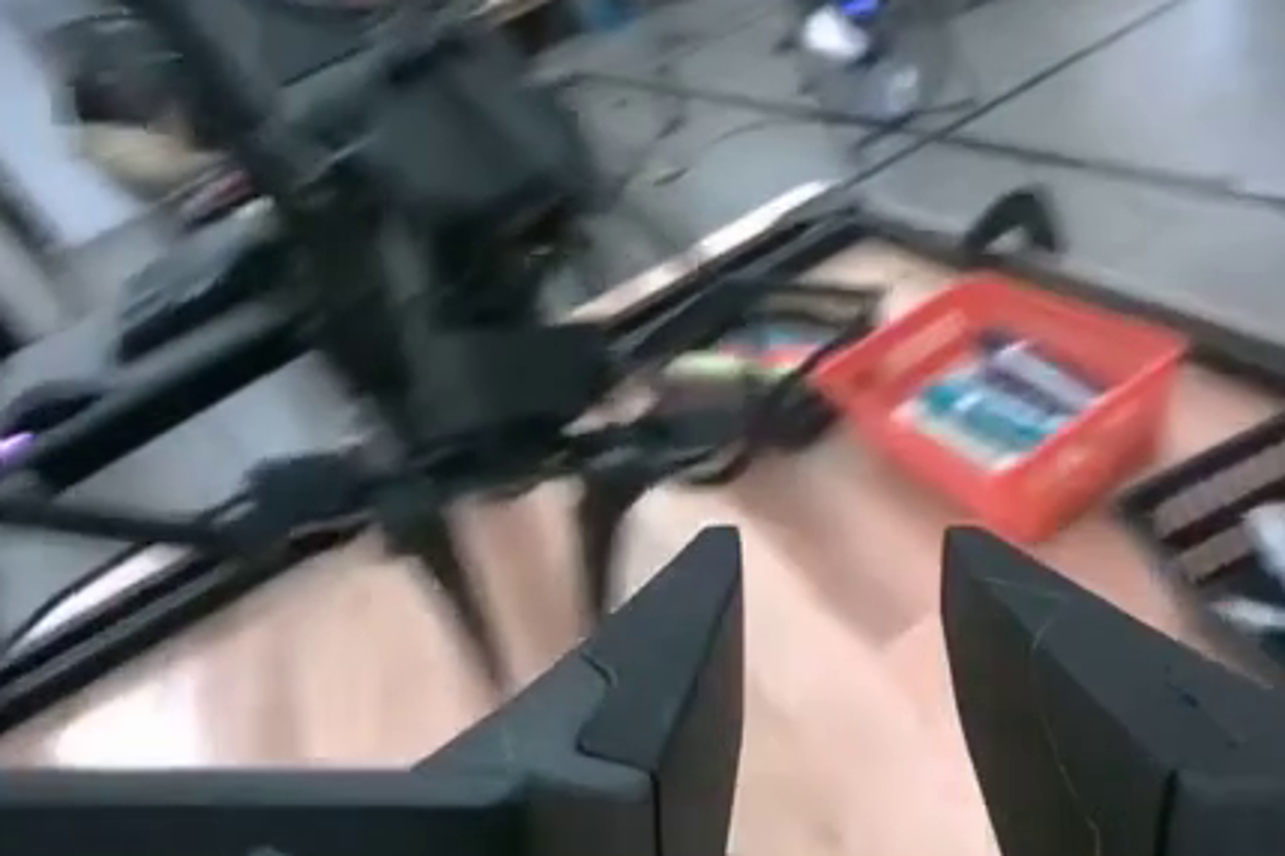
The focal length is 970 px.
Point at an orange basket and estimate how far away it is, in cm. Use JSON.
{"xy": [1034, 492], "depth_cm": 41.3}
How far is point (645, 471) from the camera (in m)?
0.385
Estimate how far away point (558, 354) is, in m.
0.341
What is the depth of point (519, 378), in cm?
34.1
